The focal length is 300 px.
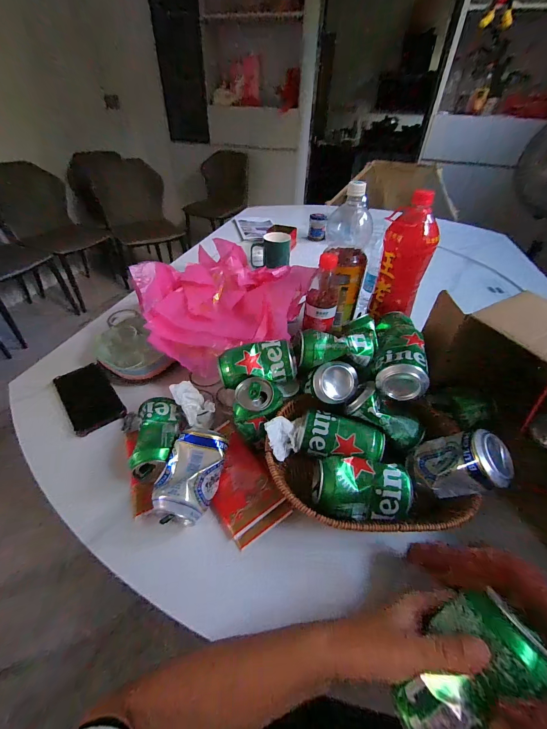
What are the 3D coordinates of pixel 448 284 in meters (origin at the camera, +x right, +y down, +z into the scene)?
(0.542, -0.247, 0.919)

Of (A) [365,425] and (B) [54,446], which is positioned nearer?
(A) [365,425]

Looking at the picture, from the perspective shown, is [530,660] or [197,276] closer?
[530,660]

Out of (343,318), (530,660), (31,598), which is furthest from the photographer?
(31,598)

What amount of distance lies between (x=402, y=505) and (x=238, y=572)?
0.662ft

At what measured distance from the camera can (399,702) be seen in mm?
218

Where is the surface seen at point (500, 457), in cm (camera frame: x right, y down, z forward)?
(25.8, 10.6, 33.8)

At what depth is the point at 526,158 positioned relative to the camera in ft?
5.809

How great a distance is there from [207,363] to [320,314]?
23.9 centimetres

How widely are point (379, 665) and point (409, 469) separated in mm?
217

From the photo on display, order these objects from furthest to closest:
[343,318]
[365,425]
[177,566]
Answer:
[343,318], [365,425], [177,566]

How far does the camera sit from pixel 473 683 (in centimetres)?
20.0

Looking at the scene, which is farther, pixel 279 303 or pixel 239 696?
pixel 279 303

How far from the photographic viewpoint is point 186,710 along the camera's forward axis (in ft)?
0.789

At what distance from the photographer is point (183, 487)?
1.135 ft

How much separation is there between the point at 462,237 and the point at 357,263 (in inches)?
37.03

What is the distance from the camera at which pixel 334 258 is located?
20.67 inches

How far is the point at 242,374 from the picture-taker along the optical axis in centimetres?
41.7

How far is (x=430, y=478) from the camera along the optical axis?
0.367m

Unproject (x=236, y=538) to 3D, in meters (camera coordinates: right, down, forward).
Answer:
(-0.045, 0.210, 0.356)

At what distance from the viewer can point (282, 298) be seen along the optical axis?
489 mm

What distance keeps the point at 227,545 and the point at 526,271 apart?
4.134ft

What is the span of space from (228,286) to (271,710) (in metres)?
0.547
